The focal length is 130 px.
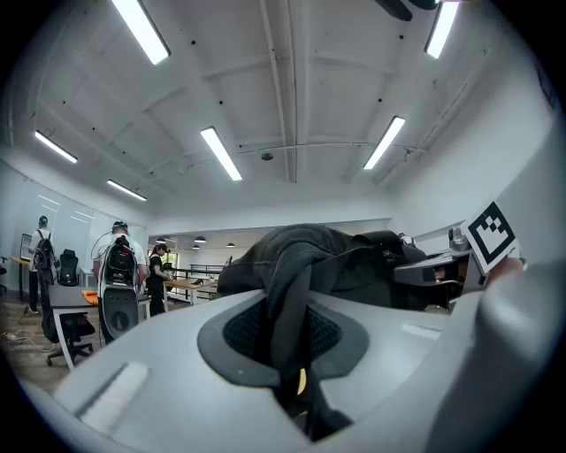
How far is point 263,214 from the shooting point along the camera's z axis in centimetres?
359.1

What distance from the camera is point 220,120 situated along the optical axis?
2019 millimetres

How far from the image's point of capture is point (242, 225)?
3.555 metres

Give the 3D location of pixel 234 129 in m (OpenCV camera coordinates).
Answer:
(-0.886, -1.881, 2.251)

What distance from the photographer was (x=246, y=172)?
3.599 metres

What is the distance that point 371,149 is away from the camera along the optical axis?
2.518 m

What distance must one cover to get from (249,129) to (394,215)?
4.411 m

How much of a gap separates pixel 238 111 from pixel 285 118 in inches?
33.40

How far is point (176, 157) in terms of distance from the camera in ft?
8.889

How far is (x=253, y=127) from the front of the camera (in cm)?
225.0

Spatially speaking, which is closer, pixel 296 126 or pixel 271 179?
pixel 296 126

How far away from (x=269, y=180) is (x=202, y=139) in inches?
81.76

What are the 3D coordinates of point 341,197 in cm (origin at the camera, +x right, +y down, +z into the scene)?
(176.1, -75.2, 353.5)

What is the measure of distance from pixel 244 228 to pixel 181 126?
280.5 centimetres

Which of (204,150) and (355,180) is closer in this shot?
(204,150)

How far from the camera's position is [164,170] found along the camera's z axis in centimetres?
302.7

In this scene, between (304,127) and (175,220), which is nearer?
(304,127)

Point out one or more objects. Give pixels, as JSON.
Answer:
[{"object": "straps", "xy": [288, 300]}]
